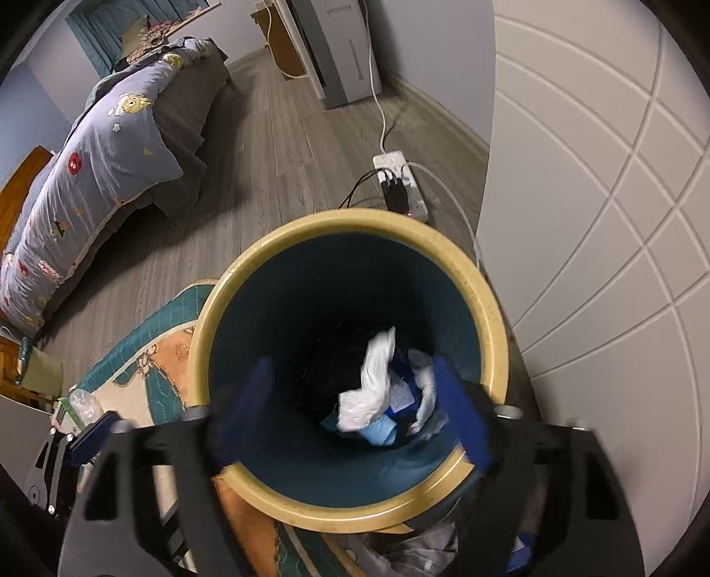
How far from the camera would you say the spot at pixel (x=530, y=215) is? Answer in mm. Digits only.
=> 249
Tell me how far into the scene the spot at pixel (x=214, y=354) sits, measured from the camera. Answer in mm. Digits only.
=> 226
distance camera the spot at pixel (x=244, y=106)
Answer in mm. Digits only.
=> 1143
